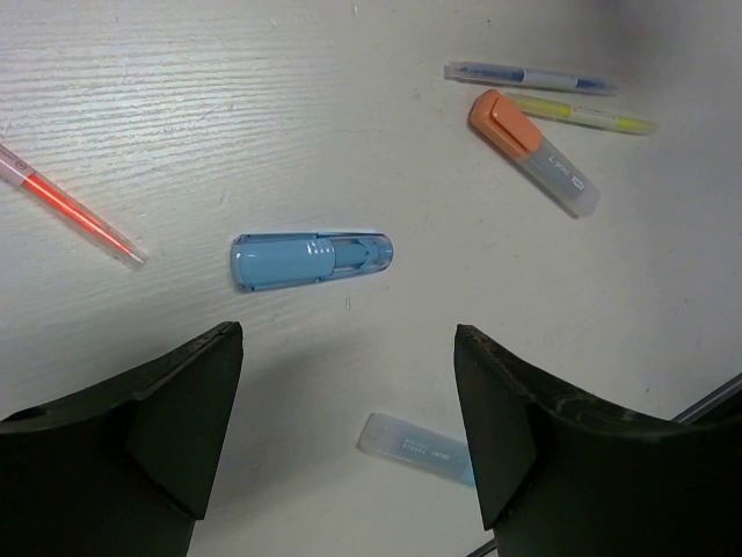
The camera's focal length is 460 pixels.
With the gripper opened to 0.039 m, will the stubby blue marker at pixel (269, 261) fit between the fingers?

yes

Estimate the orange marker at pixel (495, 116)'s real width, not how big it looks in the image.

0.022 m

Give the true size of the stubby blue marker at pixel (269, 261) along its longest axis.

Roughly 0.085 m.

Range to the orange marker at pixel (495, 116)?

Approximately 0.260 m.

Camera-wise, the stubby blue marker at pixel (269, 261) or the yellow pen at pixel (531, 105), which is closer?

Going with the stubby blue marker.

